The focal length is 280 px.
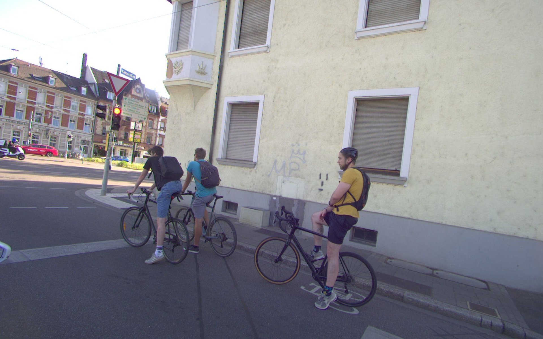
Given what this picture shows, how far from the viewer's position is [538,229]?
4.94 m

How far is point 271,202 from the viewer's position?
772 centimetres

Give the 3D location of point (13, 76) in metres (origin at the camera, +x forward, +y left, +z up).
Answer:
(43.73, 40.66, 15.21)

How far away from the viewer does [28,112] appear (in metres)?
45.8

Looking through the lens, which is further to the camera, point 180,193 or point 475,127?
point 475,127

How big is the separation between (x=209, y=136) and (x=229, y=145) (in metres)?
0.81

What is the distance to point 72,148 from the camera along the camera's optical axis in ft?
170

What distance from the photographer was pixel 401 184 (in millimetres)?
6066

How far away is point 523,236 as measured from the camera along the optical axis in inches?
198

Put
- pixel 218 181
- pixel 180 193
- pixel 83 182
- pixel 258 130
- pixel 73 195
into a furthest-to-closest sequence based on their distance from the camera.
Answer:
pixel 83 182 → pixel 73 195 → pixel 258 130 → pixel 218 181 → pixel 180 193

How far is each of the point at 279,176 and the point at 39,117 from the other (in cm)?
5705

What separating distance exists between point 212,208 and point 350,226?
2.71 metres

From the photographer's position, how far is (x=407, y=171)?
6062mm

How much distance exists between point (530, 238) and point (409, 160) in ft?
7.91

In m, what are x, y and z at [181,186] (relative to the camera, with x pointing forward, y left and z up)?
(4.46, 1.46, -0.14)

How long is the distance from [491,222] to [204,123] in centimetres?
799

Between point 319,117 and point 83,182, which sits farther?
point 83,182

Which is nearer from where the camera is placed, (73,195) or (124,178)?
(73,195)

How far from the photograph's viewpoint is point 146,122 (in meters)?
11.1

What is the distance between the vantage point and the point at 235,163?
8.43 meters

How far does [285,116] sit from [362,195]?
467cm

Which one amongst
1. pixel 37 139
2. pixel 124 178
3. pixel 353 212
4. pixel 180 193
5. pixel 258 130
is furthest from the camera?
pixel 37 139

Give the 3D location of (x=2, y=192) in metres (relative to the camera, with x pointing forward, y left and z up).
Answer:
(8.35, 8.08, -0.43)
